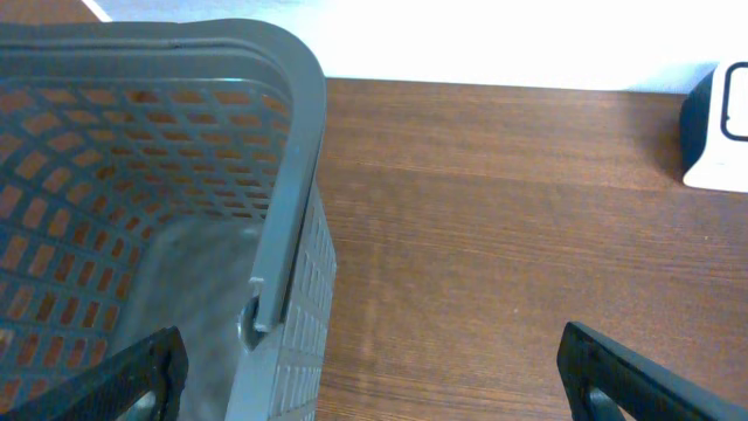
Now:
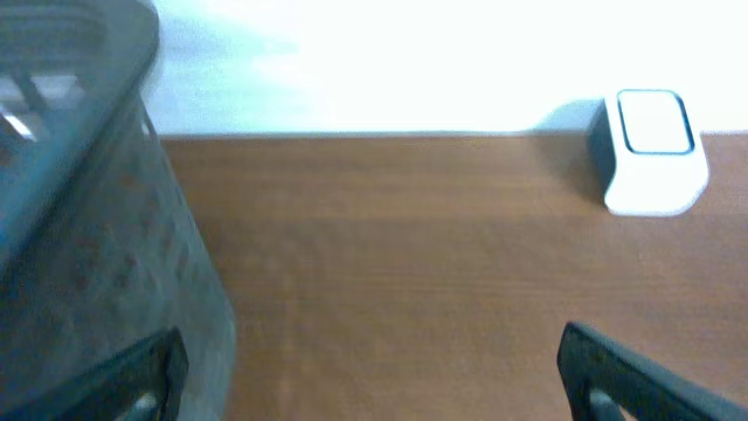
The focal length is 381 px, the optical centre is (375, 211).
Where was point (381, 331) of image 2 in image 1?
[451, 277]
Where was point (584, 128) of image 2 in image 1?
[686, 90]
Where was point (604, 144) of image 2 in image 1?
[698, 121]
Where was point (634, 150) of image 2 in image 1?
[729, 134]
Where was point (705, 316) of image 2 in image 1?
out of view
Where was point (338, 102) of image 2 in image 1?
[427, 53]
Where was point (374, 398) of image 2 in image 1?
[441, 329]
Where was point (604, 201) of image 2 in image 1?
[682, 180]
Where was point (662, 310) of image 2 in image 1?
[711, 290]
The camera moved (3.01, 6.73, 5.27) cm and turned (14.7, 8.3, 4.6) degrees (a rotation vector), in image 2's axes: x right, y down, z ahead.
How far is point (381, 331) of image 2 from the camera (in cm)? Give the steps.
In image 1: (451, 277)
Lens distortion: small
Corrected for the turn = (451, 277) rotated by (-14.7, -8.3, -4.6) degrees = (408, 378)
Parallax in y = 378 - 331 = 47 px
Pixels from centre = 378 - 211 = 167 px
Depth = (focal length * move down - pixels from centre * move ahead) / parallax = (381 * 6.73 - 167 * 5.27) / 47 = (2564.13 - 880.09) / 47 = 1684.04 / 47 = 35.8 cm
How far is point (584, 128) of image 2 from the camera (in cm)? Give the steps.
In image 1: (686, 90)
Lens distortion: small
Corrected for the turn = (686, 90) rotated by (-14.7, -8.3, -4.6) degrees = (586, 179)
Parallax in y = 179 - 128 = 51 px
Pixels from centre = 179 - 211 = -32 px
Depth = (focal length * move down - pixels from centre * move ahead) / parallax = (381 * 6.73 - (-32) * 5.27) / 51 = (2564.13 - (-168.64)) / 51 = 2732.77 / 51 = 53.6 cm
